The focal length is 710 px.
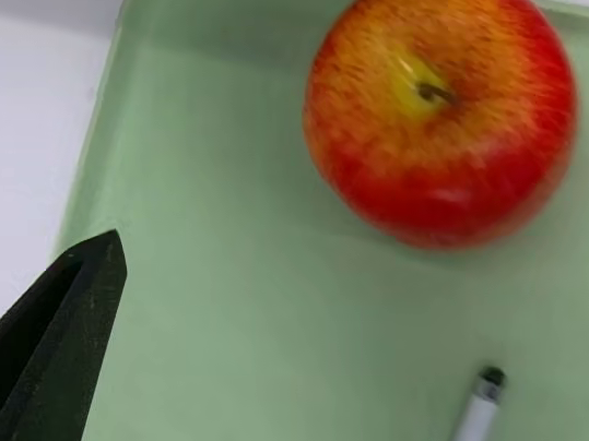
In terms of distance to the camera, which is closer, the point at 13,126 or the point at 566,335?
the point at 566,335

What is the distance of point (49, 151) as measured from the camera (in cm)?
31.8

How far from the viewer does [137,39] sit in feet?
1.016

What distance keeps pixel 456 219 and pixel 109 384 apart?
0.544ft

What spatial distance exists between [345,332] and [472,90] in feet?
0.357

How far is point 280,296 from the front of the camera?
0.273 m

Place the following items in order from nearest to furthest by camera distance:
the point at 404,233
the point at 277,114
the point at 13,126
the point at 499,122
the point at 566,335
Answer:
the point at 499,122 < the point at 404,233 < the point at 566,335 < the point at 277,114 < the point at 13,126

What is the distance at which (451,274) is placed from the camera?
0.835ft

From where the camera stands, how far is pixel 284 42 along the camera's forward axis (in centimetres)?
28.8

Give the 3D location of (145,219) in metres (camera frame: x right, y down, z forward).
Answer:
(-0.060, 0.000, 0.296)

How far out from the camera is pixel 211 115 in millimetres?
294

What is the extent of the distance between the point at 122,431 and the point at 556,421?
0.546 ft

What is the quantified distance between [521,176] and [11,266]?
22.5 centimetres

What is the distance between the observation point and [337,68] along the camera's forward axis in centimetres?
20.6

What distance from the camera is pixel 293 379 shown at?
26.5 cm

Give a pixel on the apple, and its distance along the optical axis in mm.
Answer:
(442,99), 193 mm

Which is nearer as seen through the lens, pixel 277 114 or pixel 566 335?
pixel 566 335

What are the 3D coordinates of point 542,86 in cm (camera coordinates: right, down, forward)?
(6.4, -3.4, 18.4)
